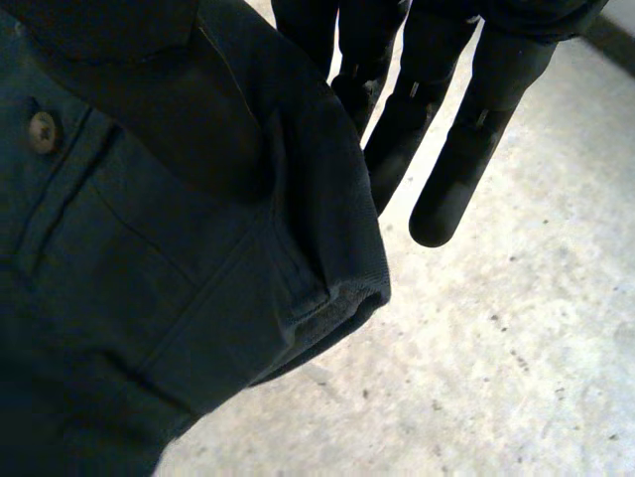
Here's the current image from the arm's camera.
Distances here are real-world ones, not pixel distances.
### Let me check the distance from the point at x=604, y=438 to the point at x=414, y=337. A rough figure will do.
around 336 mm

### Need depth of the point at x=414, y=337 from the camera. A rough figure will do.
around 601 mm

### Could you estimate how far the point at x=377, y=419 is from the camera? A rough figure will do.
around 537 mm

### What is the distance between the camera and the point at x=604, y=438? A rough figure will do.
around 601 mm

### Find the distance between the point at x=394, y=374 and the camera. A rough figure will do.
around 569 mm

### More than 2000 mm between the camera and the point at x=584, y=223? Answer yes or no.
no

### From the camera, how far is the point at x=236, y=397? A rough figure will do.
around 508 mm

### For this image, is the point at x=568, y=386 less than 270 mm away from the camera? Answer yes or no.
no

